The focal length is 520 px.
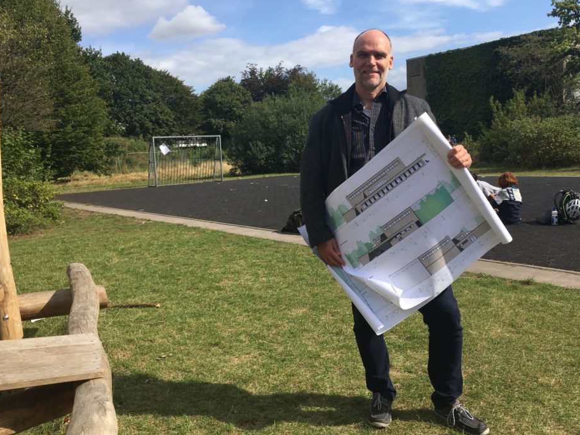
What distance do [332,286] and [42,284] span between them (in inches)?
140

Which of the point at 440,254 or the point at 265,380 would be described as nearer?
the point at 440,254

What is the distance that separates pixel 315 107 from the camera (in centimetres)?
3676

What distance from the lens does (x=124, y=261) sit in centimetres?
764

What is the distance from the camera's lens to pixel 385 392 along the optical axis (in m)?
3.05

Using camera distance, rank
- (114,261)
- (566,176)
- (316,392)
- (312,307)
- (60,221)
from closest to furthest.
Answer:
(316,392)
(312,307)
(114,261)
(60,221)
(566,176)

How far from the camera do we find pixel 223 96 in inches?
2683

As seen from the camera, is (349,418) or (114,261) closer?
(349,418)

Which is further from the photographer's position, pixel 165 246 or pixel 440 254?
pixel 165 246

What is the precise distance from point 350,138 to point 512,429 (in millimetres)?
1832

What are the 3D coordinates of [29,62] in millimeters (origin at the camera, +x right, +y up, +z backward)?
(-9277, 5524, -18659)

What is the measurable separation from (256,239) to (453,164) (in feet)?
22.0

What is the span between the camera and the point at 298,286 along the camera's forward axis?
5962mm

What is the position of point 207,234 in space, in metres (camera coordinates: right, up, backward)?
(-1.55, -0.31, -9.83)

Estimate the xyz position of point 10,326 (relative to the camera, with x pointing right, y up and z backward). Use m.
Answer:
(-1.81, -0.71, -3.41)

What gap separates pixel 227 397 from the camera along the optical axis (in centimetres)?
345

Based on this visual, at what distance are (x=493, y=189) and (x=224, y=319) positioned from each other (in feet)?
22.2

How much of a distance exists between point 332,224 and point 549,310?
2.93 metres

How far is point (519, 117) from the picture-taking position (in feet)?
90.6

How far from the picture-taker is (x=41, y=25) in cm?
2618

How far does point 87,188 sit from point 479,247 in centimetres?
2649

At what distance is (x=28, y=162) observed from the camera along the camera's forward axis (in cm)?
1331

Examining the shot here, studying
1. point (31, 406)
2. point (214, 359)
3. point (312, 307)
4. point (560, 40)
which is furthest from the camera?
point (560, 40)
